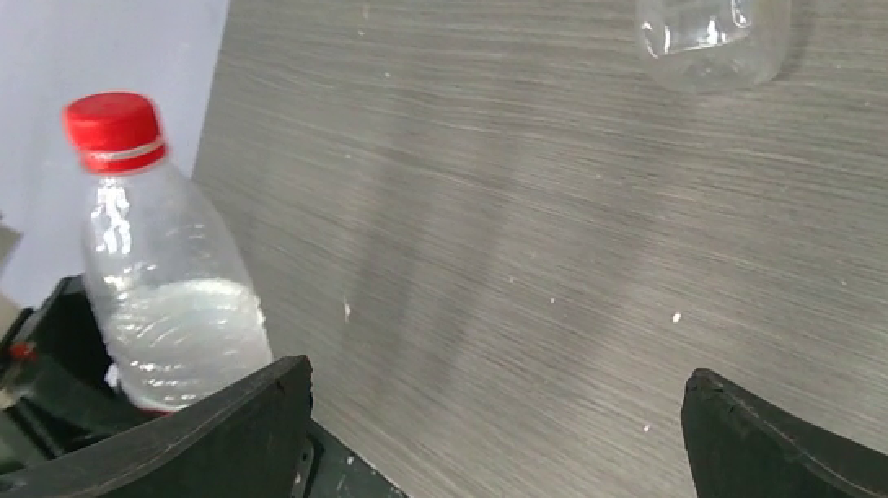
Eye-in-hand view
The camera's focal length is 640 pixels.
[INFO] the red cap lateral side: Left
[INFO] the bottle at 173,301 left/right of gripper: Left
